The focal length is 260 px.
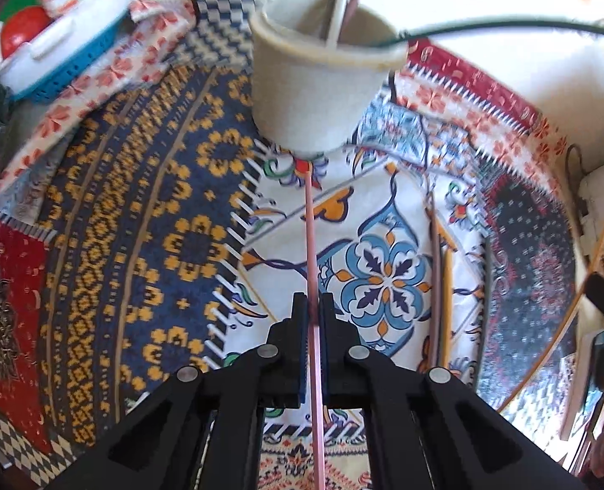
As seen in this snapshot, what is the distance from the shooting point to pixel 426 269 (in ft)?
0.574

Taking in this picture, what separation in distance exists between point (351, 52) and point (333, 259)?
0.120 m

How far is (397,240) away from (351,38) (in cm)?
14.7

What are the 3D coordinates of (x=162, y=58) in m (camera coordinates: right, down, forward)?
(-0.148, -0.190, 0.187)

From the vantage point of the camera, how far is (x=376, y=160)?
0.625 ft

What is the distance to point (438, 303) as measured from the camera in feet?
0.546

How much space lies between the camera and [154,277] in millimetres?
142

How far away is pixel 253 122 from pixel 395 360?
201 mm

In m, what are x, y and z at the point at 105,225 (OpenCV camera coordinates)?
(-0.138, -0.012, 0.143)

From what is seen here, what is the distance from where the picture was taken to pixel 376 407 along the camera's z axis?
0.053 m

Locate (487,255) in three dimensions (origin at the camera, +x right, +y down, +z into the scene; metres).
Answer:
(0.165, 0.011, 0.189)

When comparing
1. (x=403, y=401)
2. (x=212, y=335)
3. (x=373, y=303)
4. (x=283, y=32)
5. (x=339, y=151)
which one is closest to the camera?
(x=403, y=401)

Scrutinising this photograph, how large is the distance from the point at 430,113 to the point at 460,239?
13.8 cm

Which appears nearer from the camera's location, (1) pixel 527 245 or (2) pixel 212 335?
(2) pixel 212 335

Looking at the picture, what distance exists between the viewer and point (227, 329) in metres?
0.143

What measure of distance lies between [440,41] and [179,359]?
1.286 ft

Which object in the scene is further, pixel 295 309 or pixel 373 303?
pixel 373 303

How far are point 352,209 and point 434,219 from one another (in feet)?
0.233

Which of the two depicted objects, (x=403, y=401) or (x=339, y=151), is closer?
(x=403, y=401)

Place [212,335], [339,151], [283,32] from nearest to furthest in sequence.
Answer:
[283,32], [212,335], [339,151]

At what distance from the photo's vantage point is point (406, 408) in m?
0.051

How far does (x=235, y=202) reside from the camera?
0.163 meters

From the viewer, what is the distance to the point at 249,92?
0.188 meters
